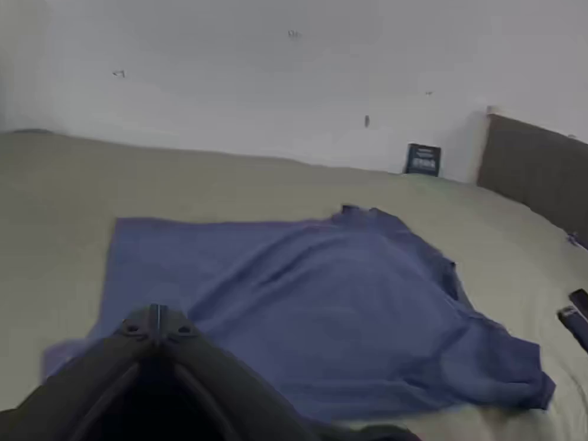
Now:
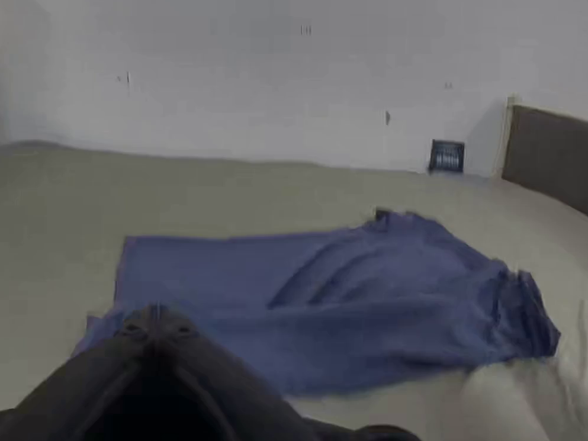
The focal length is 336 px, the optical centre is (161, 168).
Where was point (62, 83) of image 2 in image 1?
[60, 75]
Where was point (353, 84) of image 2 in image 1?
[334, 88]
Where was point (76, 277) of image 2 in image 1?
[73, 250]
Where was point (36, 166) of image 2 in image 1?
[34, 152]
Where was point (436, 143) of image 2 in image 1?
[413, 147]
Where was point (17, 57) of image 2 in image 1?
[18, 48]
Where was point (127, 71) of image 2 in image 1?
[122, 66]
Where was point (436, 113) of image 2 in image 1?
[415, 118]
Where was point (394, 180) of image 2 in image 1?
[370, 179]
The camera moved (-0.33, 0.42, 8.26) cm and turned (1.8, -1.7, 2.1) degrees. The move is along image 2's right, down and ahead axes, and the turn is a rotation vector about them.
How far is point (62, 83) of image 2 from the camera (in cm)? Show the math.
In image 1: (60, 75)
Lens distortion: too large to triangulate
Depth by eye: about 124.1 cm
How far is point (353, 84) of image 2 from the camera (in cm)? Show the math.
In image 1: (334, 88)
Lens distortion: too large to triangulate
Depth by eye: about 103.7 cm
